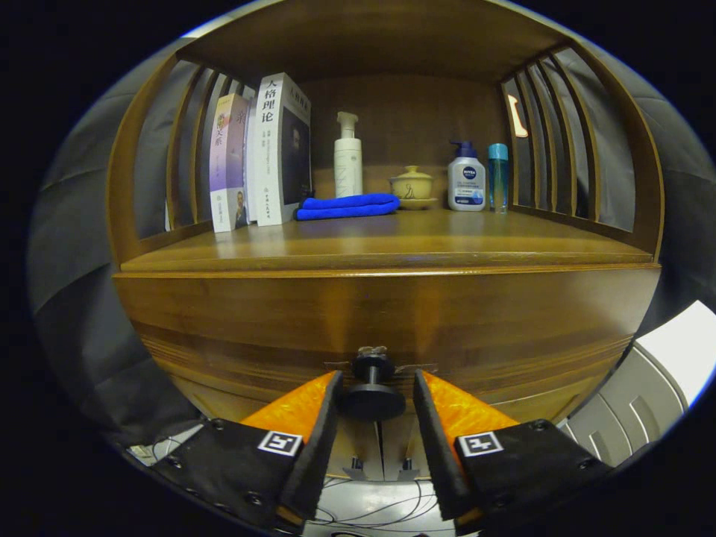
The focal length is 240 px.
please estimate depth for pixel (520, 115)
Options: 6.5 centimeters | 29.7 centimeters | 13.8 centimeters | 3.0 centimeters
Answer:
29.7 centimeters
please estimate depth for the countertop seen at (387, 242)
Options: 3.7 centimeters | 7.6 centimeters | 15.5 centimeters
Answer:
15.5 centimeters
please estimate depth for the closed drawer seen at (380, 313)
Options: 3.4 centimeters | 1.7 centimeters | 13.2 centimeters | 6.7 centimeters
Answer:
13.2 centimeters
please estimate depth for pixel (300, 432)
Options: 4.4 centimeters | 2.6 centimeters | 1.6 centimeters | 7.3 centimeters
Answer:
7.3 centimeters
please estimate depth for pixel (246, 289)
Options: 21.4 centimeters | 13.6 centimeters | 5.5 centimeters | 8.7 centimeters
Answer:
13.6 centimeters
please estimate depth for pixel (459, 294)
Options: 18.6 centimeters | 43.2 centimeters | 28.4 centimeters | 12.3 centimeters
Answer:
12.3 centimeters
is pixel (512, 371) closer than 6 centimeters to the camera
Options: Yes | No
Answer:
No
